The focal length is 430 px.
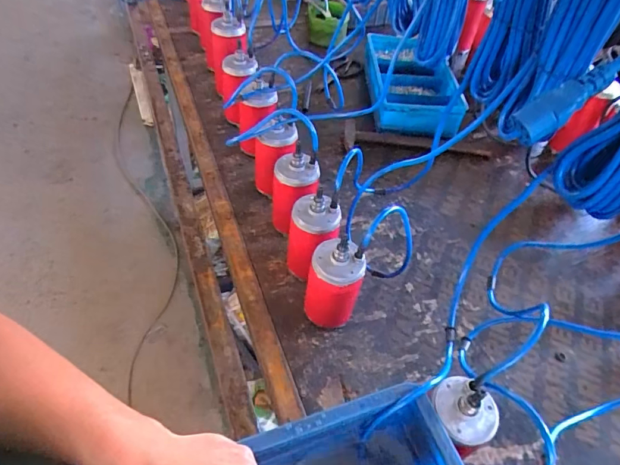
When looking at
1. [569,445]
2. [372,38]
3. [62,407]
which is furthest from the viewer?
[372,38]

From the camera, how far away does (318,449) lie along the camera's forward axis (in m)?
0.482

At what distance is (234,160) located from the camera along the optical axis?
35.19 inches

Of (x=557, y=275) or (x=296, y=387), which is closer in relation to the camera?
(x=296, y=387)

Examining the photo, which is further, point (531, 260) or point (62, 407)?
point (531, 260)

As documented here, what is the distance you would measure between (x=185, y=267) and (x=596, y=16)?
1.472m

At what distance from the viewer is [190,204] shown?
818 mm

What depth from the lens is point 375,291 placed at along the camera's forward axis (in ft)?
2.358

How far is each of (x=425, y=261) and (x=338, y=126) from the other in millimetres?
392

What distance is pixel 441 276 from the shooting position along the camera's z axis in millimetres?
752

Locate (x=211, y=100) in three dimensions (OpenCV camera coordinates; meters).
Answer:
(-0.233, -0.314, 1.017)

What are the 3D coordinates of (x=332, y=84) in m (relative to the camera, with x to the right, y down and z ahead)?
(0.057, -0.371, 1.071)

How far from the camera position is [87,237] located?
1676 millimetres

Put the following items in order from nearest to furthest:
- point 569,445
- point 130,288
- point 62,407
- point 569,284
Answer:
point 62,407 → point 569,445 → point 569,284 → point 130,288

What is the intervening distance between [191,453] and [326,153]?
0.690m

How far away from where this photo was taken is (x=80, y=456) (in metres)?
0.343

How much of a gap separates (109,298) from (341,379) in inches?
45.50

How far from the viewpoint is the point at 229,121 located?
3.151 feet

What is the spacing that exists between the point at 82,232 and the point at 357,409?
1566mm

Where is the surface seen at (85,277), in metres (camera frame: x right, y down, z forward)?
(-0.807, 0.164, 1.546)

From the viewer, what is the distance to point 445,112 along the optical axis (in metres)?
0.920

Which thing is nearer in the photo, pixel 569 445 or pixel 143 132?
pixel 569 445

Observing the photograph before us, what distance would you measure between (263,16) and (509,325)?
39.44 inches
